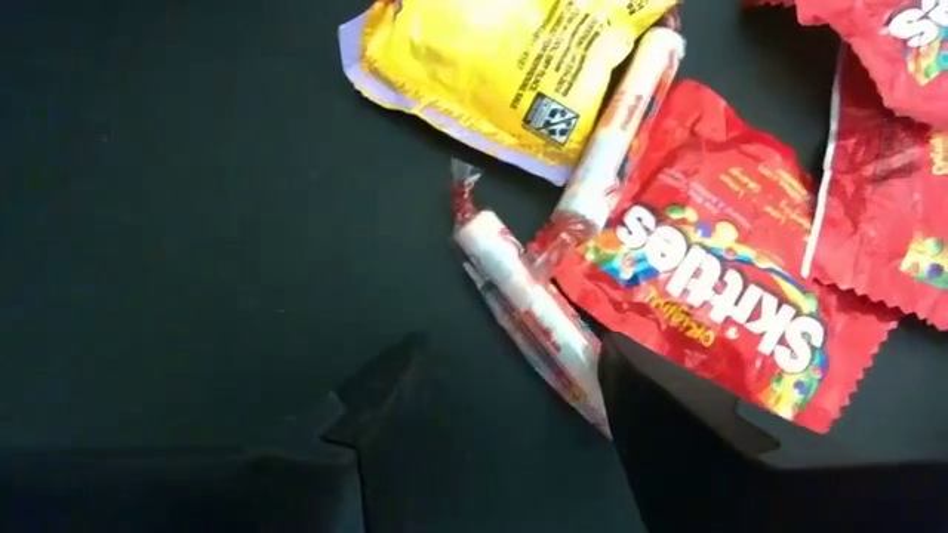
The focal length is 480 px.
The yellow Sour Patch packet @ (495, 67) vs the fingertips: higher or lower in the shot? higher
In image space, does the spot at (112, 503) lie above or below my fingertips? below
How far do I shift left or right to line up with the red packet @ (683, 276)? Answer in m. 0.039 meters right
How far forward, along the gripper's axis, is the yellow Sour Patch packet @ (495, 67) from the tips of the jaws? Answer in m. 0.035 meters
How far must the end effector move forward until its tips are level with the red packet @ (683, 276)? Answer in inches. 0.5 inches
